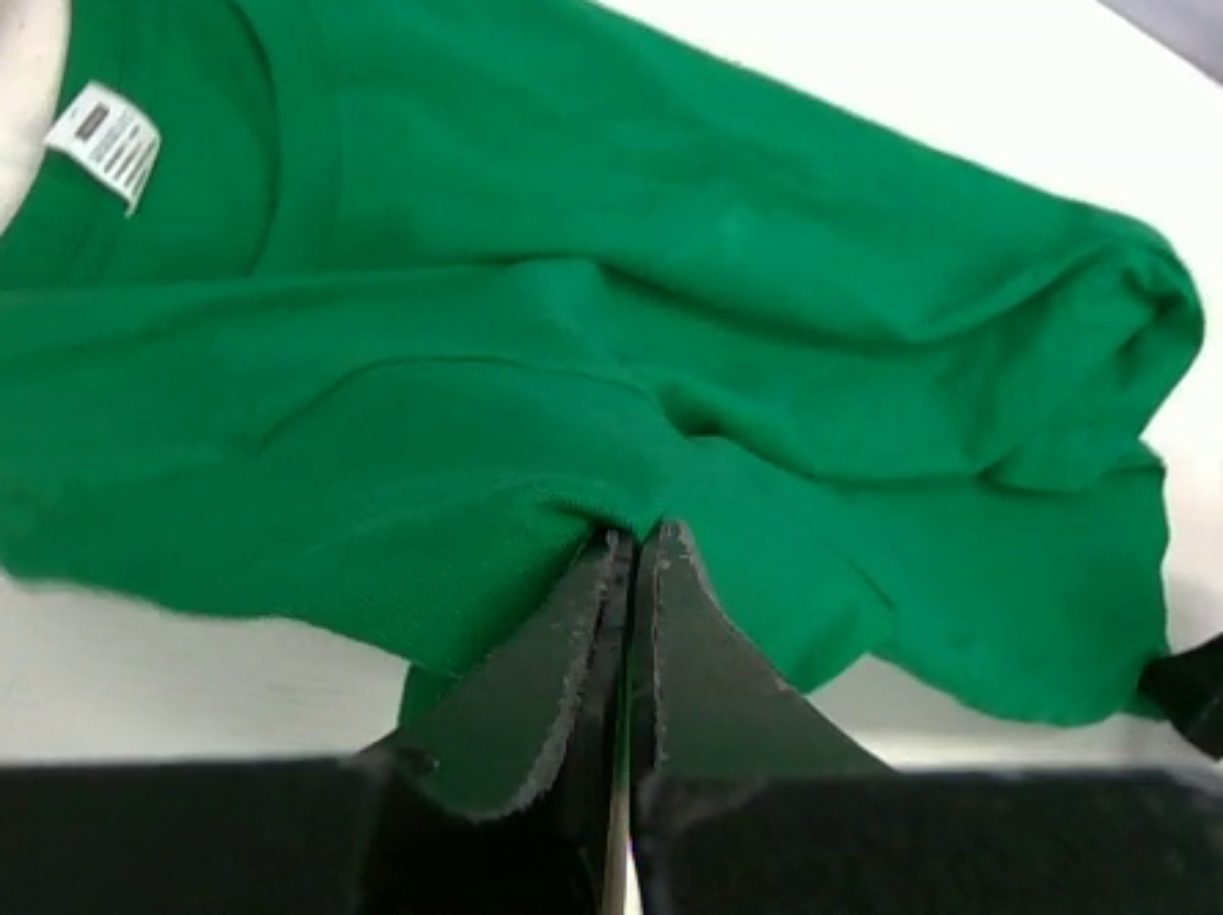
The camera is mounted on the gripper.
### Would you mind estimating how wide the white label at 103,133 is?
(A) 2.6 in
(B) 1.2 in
B

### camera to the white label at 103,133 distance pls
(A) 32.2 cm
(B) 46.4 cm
A

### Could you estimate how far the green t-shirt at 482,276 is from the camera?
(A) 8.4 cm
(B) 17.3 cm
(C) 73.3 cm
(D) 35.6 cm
D

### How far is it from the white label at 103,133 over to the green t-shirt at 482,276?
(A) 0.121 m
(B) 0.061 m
A

